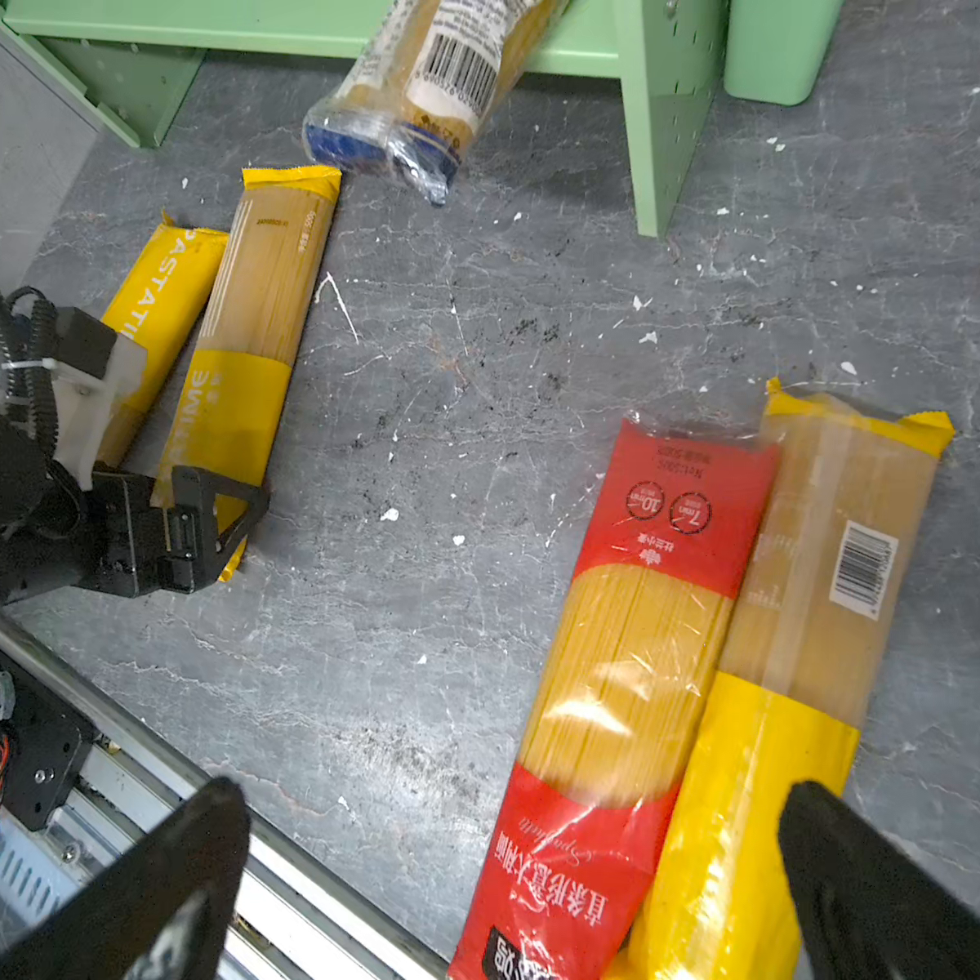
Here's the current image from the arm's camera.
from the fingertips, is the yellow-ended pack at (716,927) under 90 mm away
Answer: no
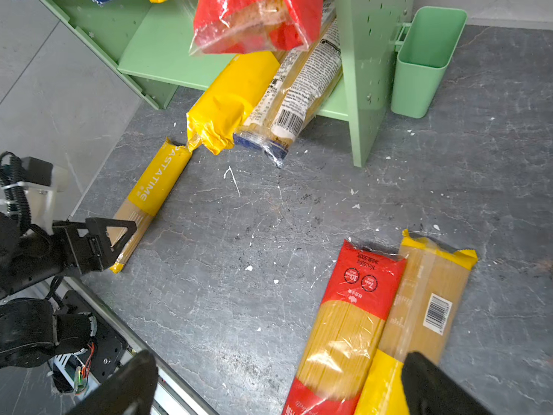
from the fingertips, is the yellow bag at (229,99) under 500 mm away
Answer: yes
